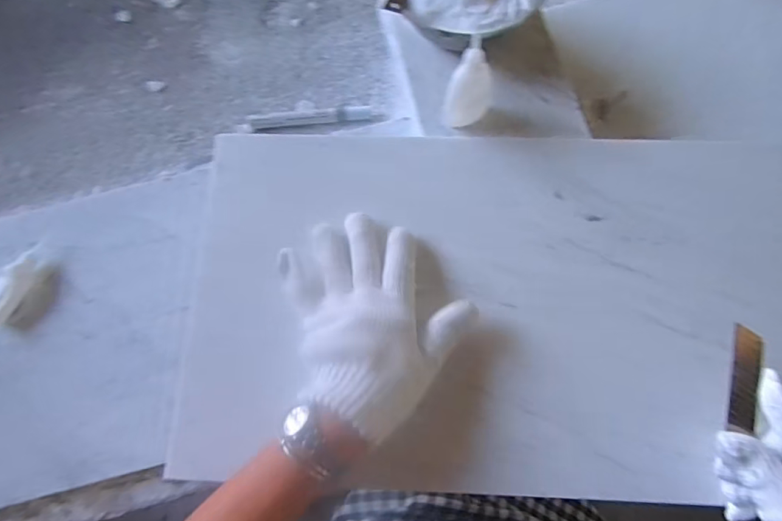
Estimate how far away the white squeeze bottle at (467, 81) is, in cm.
39.8
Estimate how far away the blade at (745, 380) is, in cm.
32.4
